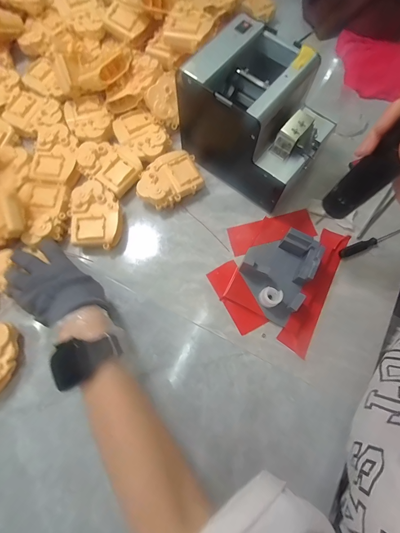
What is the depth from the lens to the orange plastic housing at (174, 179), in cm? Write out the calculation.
Edge pixels: (139, 197), (195, 163)
Physical span across the line of sight ~ 10.3 cm
Span in the image = sqrt((195 - 139)**2 + (197 - 163)**2) = 66 px
Focal length ~ 270 px
Depth = focal length * physical span / span in the image = 270 * 10.3 / 66 = 42.1 cm
